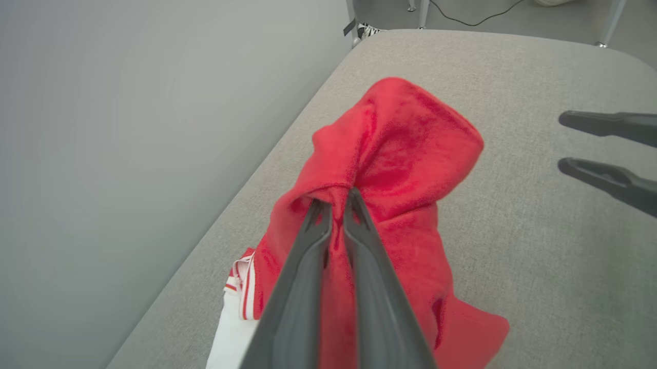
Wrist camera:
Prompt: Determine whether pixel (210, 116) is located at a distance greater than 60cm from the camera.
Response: No.

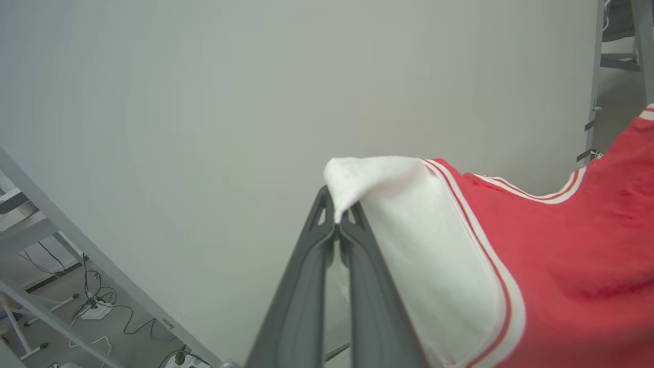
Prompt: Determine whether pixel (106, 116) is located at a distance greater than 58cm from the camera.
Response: No.

